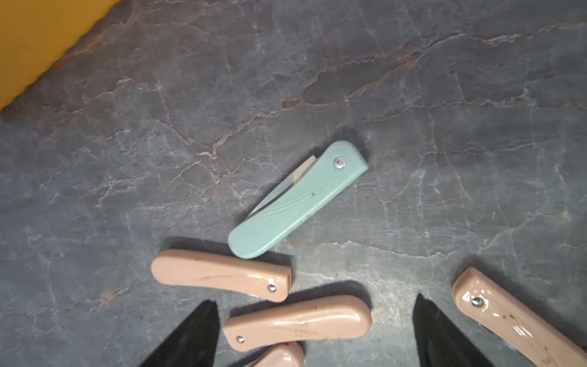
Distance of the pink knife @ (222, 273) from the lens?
175 millimeters.
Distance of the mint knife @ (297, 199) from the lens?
152 millimeters.
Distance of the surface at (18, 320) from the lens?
265 millimeters.
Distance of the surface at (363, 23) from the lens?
129 millimeters.
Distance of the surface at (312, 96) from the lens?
145 millimeters.
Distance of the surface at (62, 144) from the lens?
204 millimeters.
